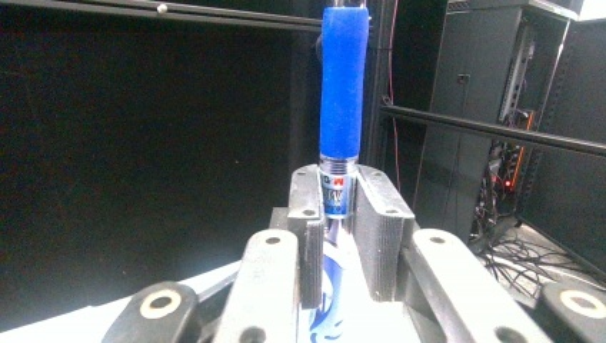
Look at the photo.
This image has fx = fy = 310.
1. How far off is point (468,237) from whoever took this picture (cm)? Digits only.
142.7
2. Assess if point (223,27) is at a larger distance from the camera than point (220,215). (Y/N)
N
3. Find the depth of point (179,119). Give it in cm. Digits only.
94.9
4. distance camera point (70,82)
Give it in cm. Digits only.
78.1
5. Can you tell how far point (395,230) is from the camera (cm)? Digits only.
7.5
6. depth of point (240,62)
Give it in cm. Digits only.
100.3
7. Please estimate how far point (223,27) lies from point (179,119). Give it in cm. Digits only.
30.8
